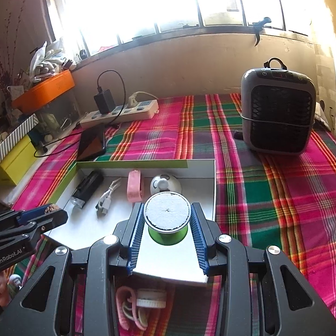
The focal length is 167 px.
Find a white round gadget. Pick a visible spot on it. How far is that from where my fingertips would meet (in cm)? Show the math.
Where the fingertips would meet: pixel (166, 211), depth ≈ 12.9 cm
White round gadget: pixel (165, 184), depth ≈ 20.9 cm
Forward = object depth − fingertip depth = 20.9 − 12.9 = 8.0 cm
Right of the fingertips ≈ -0.1 cm
Down from the fingertips ≈ -1.3 cm
Total distance = √(forward² + right² + down²) = √(8.0² + (-0.1)² + (-1.3)²) = 8.1 cm
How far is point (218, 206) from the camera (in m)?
0.195
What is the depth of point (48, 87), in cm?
40.8
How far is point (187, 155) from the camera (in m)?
0.279
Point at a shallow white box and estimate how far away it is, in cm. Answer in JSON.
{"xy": [210, 173], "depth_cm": 22.1}
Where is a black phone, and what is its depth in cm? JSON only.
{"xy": [92, 143], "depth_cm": 37.1}
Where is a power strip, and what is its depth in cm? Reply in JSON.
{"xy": [123, 112], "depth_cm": 43.7}
